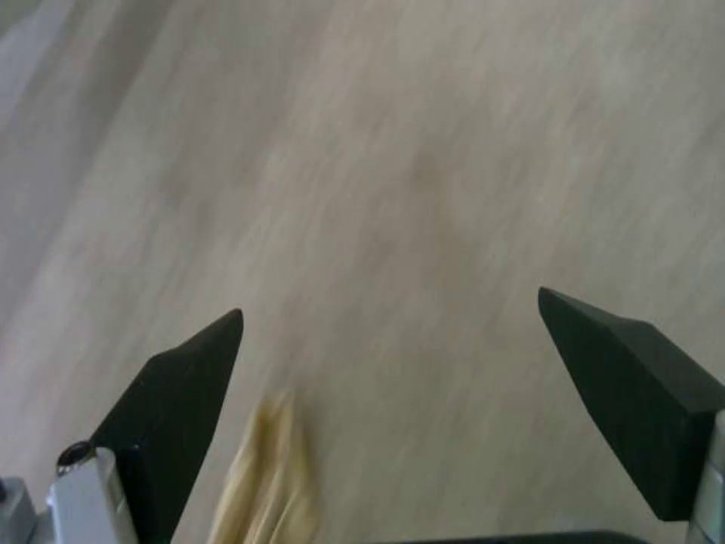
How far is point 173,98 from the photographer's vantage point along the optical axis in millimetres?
450

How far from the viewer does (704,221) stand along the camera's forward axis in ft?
0.89

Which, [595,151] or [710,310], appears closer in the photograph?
[710,310]

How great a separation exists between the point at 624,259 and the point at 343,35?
0.31 meters

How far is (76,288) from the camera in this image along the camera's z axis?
41.8 cm

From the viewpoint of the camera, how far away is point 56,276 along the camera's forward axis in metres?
0.43

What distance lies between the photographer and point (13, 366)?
0.41 meters

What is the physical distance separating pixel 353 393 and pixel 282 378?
0.215 feet

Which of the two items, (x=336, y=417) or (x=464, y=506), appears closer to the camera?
(x=464, y=506)

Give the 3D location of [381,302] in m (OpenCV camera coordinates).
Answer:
(0.017, 0.022, 0.321)

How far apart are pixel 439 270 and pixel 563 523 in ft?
0.52

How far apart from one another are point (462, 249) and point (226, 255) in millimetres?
229

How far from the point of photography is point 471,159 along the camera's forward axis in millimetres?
330

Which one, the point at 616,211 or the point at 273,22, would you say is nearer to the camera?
the point at 616,211

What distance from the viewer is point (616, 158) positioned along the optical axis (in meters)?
0.30

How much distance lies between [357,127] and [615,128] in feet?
0.74

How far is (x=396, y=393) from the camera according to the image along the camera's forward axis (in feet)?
0.98

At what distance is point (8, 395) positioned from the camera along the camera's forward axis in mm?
405

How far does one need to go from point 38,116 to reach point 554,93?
0.65 m

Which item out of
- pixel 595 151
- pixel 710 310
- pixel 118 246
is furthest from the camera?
pixel 118 246

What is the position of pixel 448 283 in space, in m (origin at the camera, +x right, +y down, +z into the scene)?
(0.071, 0.010, 0.309)

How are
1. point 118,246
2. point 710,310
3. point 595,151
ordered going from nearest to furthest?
point 710,310 → point 595,151 → point 118,246

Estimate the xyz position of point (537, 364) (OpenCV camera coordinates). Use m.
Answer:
(0.131, 0.054, 0.277)
